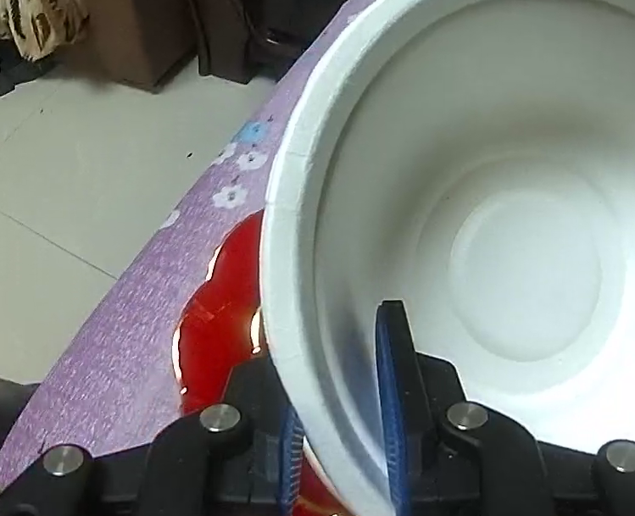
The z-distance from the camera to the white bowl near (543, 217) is 0.14 metres.
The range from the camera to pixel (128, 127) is 1.34 metres.
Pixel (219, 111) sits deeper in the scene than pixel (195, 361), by 1.16 metres.
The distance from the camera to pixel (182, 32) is 1.34 metres.
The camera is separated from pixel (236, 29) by 1.25 metres.
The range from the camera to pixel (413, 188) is 0.13 metres.
